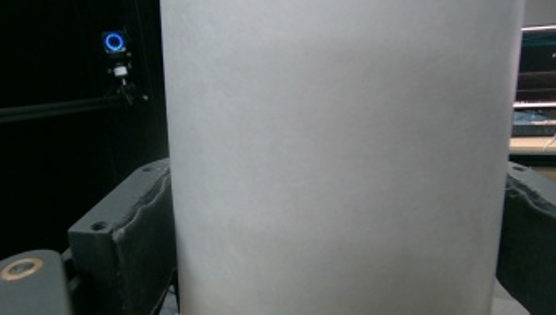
Q: For the spot at pixel (84, 99) and the spot at pixel (540, 245), how much farther from the camera is the first? In millimeters, please. Just the number.
A: 1183
Q: Does the spot at pixel (521, 249) appear closer to the camera than the spot at pixel (4, 232) in this picture?
A: yes
Q: Estimate the distance from the camera to the spot at pixel (35, 110). In millimeters, please. Just the number.
A: 1104
